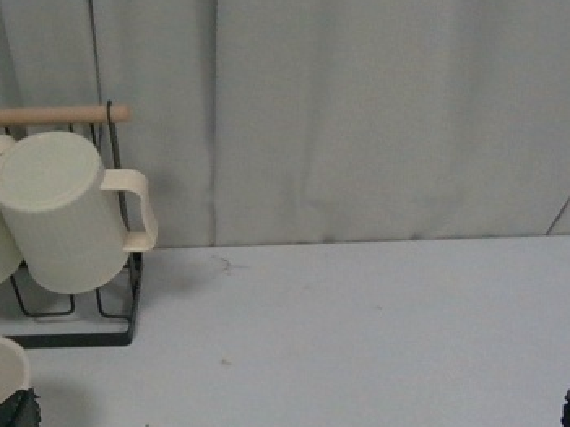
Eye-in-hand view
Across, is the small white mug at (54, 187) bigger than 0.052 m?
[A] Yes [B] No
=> A
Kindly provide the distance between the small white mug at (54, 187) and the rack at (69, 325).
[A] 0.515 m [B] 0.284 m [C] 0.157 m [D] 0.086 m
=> C
